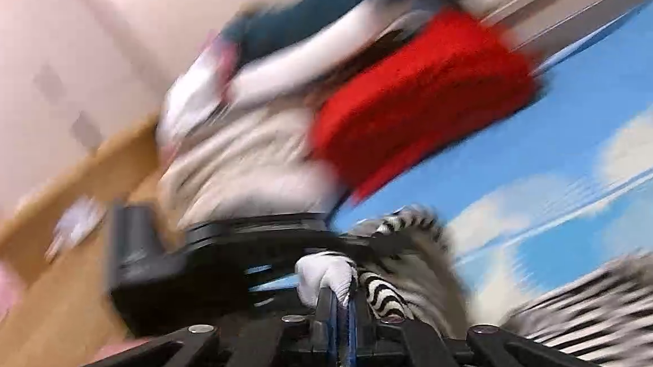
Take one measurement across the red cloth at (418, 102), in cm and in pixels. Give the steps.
True size ≈ 25.3 cm
Edges: (384, 58), (449, 142)
Apparent size = √((449 - 384)² + (142 - 58)²) = 106 px
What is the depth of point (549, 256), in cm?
48.8
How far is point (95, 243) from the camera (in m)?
1.173
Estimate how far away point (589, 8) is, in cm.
107.3
